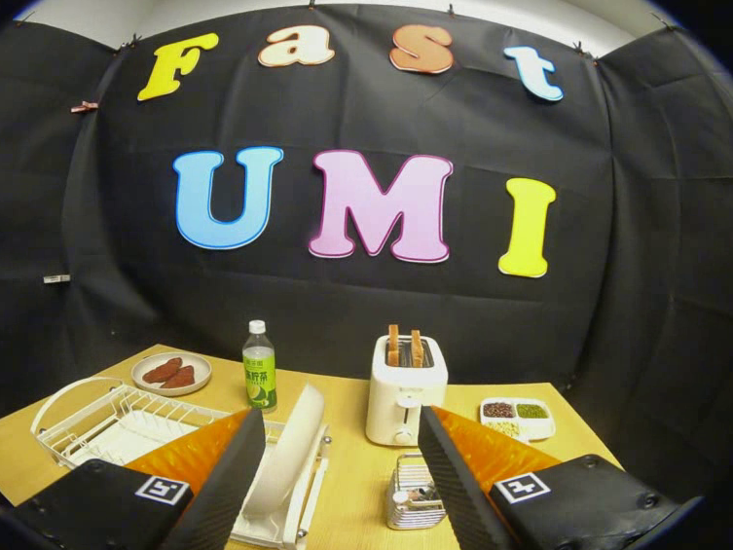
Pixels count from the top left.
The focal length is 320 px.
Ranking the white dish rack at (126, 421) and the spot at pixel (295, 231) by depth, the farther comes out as the spot at pixel (295, 231).
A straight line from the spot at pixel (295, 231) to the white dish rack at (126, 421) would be 24 inches long.
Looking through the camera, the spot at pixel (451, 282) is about 31 inches away.
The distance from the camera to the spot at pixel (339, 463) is 16 inches.
